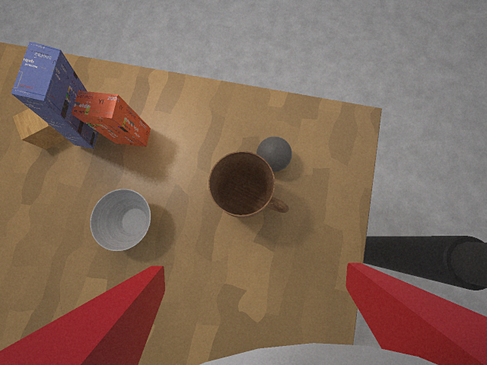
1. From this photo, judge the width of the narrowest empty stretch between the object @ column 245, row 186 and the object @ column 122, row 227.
4.6 inches
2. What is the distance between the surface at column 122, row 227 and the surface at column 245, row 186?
9.8 inches
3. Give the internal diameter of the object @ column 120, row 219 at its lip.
4.1 inches
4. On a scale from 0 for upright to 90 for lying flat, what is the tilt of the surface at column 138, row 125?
0°
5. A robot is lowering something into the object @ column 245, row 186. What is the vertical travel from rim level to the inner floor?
4.5 inches
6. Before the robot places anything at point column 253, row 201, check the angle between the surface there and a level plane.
0°
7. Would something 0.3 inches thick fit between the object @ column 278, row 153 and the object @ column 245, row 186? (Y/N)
Y
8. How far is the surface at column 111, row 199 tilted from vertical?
26°
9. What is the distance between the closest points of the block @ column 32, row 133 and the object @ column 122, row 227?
7.3 inches
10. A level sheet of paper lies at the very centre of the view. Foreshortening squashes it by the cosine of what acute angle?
13°
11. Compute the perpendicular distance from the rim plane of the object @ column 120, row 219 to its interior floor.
2.0 inches
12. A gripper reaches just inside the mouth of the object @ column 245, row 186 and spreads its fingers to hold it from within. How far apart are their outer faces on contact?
3.8 inches
